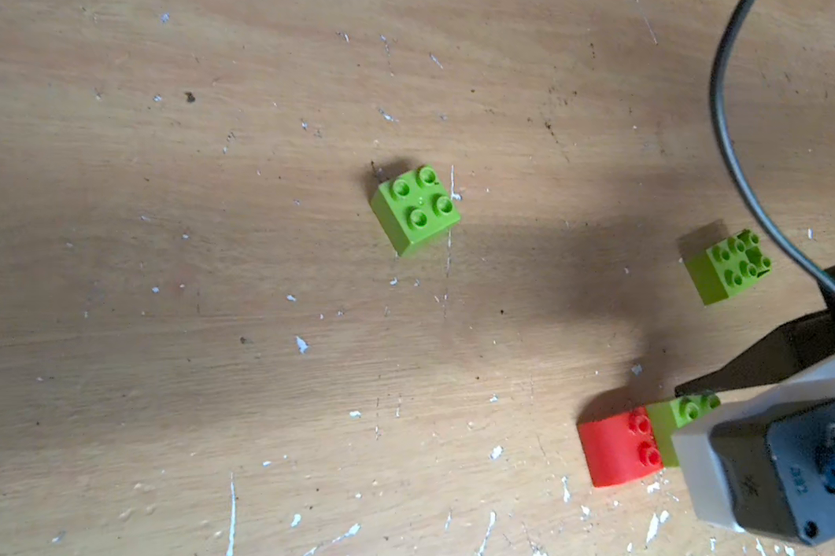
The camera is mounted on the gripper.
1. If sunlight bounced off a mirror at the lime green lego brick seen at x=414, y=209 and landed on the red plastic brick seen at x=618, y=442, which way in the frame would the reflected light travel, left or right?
right
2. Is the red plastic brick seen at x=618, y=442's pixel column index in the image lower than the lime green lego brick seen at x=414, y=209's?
no
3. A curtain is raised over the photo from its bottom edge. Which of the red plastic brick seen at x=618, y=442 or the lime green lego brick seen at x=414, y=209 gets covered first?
the red plastic brick
